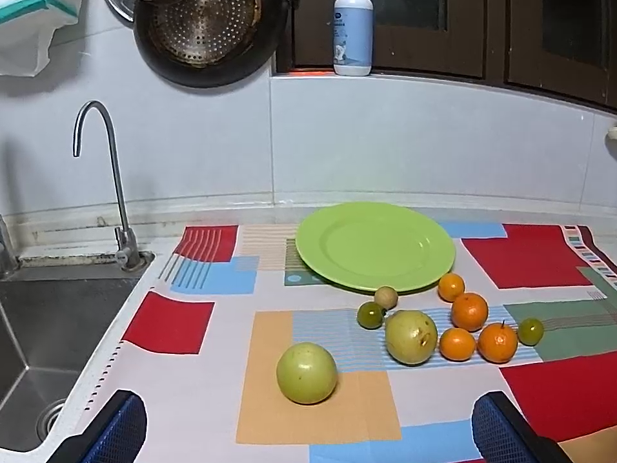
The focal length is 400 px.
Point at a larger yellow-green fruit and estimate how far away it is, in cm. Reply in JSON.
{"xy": [308, 374], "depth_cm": 30.7}
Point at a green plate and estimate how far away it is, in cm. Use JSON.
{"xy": [365, 246], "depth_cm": 56.1}
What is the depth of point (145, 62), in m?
0.512
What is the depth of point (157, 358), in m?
0.365
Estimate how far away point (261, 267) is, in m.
0.534
